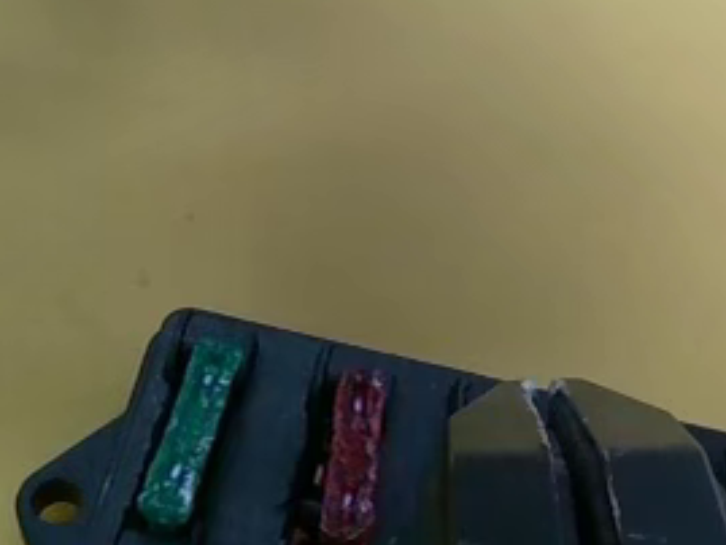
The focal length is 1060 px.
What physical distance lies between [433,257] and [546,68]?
47mm

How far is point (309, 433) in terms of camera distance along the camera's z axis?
11.7cm

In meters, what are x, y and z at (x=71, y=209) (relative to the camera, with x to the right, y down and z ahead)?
(-0.040, -0.008, 0.151)

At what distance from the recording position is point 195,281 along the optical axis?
149 mm

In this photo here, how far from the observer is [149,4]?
6.87 inches

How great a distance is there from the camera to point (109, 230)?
0.494ft

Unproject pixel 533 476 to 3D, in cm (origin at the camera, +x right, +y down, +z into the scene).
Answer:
(1.2, 1.5, 7.4)

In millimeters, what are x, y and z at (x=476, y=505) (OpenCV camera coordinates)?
(8, 16, 71)

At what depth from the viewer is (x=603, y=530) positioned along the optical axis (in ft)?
0.22

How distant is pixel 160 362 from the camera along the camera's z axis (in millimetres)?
118

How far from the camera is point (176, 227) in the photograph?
0.15 m

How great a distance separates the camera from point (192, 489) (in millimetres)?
107

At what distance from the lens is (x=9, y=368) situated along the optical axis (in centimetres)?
13.7
